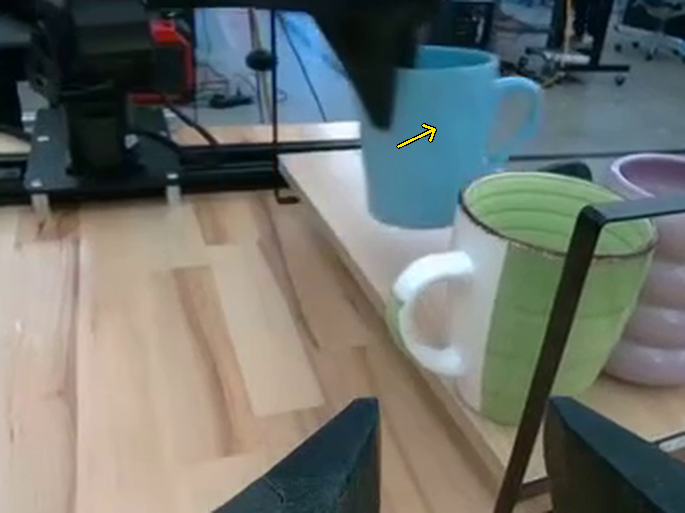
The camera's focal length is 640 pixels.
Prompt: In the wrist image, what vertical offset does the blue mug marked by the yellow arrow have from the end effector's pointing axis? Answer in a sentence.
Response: It's 2.4 cm up.

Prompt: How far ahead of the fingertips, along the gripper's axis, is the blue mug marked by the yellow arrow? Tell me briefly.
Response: 28.4 cm from the fingertips.

